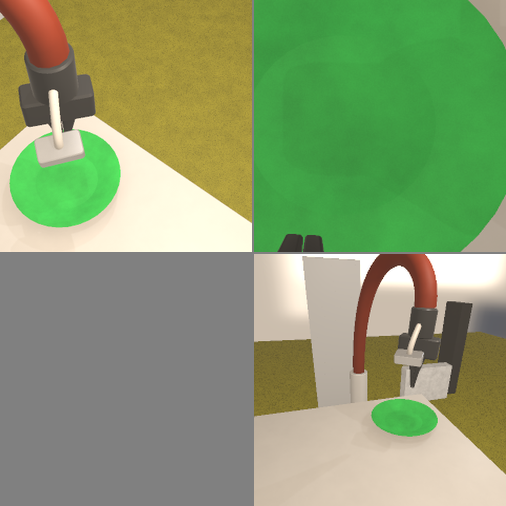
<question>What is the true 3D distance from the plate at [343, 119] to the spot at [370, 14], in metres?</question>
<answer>They're about 0.070 metres apart.</answer>
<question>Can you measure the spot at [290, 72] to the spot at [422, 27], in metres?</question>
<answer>About 0.086 metres, straight-line.</answer>
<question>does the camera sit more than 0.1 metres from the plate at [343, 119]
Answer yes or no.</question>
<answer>Yes</answer>
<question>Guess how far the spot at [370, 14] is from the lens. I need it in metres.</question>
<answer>Close to 0.222 metres.</answer>
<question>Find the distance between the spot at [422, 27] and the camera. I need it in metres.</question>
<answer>0.226 metres from the camera.</answer>
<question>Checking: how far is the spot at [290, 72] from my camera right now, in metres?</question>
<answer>0.231 metres or so.</answer>
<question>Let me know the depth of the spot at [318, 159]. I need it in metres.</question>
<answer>Estimated at 0.254 metres.</answer>
